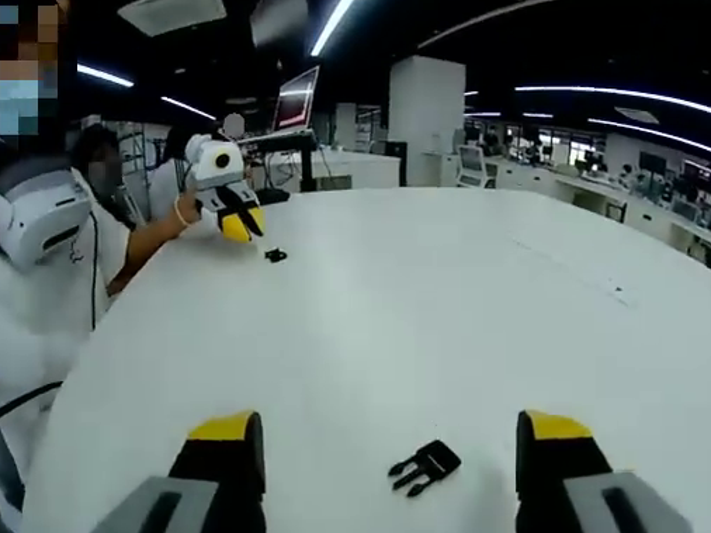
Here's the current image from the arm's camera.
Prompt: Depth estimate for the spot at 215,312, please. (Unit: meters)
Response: Approximately 0.259 metres.

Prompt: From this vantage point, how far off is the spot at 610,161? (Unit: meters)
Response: Depth: 3.301 metres.

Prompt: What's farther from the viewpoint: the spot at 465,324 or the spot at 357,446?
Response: The spot at 465,324 is deeper.

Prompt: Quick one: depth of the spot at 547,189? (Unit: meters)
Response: Roughly 2.380 metres.

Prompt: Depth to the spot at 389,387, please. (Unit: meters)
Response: Estimated at 0.173 metres.

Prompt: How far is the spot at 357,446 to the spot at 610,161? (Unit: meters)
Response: Roughly 5.483 metres in a straight line.

